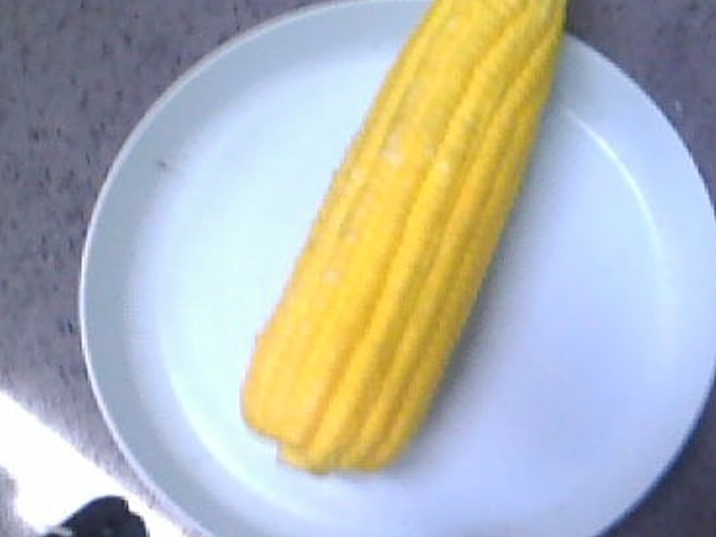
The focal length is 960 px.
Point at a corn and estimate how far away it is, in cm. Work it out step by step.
Location: (355, 349)
Edge pixels: (353, 143), (508, 215)
Size in the image = sqrt((508 - 353)^2 + (215 - 143)^2) = 171 px
Actual size: about 4.6 cm
Depth = focal length * actual size / size in the image = 960 * 4.6 / 171 = 25.8 cm
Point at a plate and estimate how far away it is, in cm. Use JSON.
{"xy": [574, 392], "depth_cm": 28.4}
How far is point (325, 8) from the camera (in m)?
0.295
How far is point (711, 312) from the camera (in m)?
0.274
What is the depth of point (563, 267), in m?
0.295
